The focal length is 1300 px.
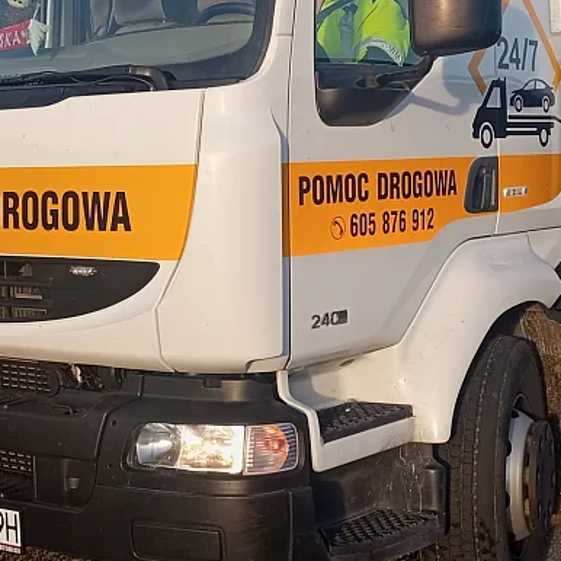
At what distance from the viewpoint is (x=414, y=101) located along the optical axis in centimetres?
399

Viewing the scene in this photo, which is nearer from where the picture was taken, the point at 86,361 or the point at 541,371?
the point at 86,361

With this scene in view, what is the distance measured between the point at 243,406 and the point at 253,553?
15.1 inches

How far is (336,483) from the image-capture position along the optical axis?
3.76 metres

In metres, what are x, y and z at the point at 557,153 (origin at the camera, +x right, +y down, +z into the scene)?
(1.02, -0.46, 4.71)

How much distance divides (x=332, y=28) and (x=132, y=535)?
1519 millimetres

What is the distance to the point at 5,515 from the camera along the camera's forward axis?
388 cm

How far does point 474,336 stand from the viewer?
4.13 meters

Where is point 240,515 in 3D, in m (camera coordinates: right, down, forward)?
(-0.10, 0.61, 3.54)

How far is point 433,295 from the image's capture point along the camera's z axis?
4116mm

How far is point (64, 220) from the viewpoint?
3687 millimetres

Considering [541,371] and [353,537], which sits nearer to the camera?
[353,537]

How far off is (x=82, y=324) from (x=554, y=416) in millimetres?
1799

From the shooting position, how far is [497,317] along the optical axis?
426cm

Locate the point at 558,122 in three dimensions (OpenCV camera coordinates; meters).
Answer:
(1.02, -0.58, 4.71)

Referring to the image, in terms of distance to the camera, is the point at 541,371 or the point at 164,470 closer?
the point at 164,470

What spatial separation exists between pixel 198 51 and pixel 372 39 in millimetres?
595

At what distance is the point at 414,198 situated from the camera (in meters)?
4.01

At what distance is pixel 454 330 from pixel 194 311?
974 millimetres

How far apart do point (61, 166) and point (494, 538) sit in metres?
1.76

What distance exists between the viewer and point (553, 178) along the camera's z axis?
468 centimetres
